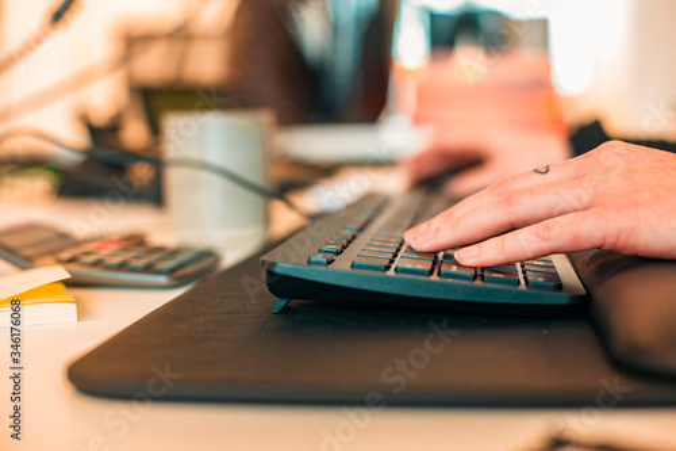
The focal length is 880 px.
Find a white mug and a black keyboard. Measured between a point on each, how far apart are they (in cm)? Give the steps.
White mug: at (210, 190), depth ~ 61.0 cm
Black keyboard: at (407, 272), depth ~ 40.9 cm
Difference across the image ~ 12.9 cm
Depth difference = 61.0 - 40.9 = 20.1 cm
Total distance = sqrt(difference across the image**2 + depth difference**2) = sqrt(12.9**2 + 20.1**2) = 23.9 cm
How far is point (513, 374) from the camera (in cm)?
36.3
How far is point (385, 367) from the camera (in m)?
0.368
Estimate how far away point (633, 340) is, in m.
0.362
